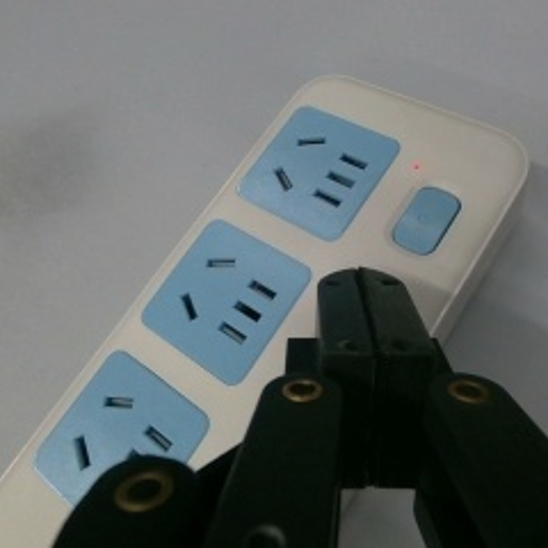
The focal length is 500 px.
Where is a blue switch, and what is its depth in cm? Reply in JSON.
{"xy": [425, 222], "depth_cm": 12.0}
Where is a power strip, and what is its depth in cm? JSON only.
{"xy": [375, 183], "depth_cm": 12.7}
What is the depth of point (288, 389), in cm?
7.1
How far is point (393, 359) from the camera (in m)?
0.074
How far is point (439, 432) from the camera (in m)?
0.065
